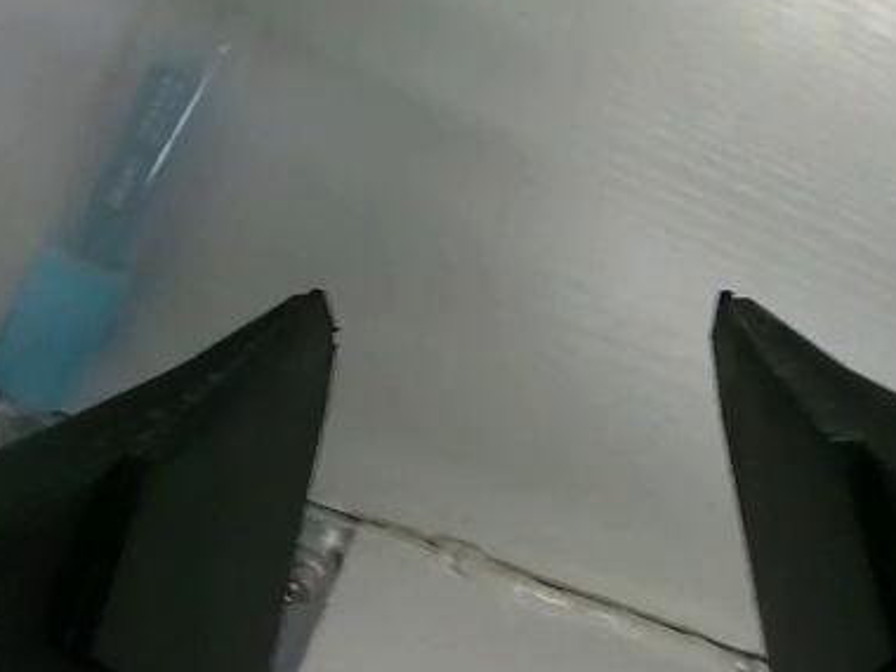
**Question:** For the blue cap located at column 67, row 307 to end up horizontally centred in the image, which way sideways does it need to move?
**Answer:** Right.

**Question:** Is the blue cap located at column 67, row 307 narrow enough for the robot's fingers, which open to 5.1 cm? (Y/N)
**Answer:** Y.

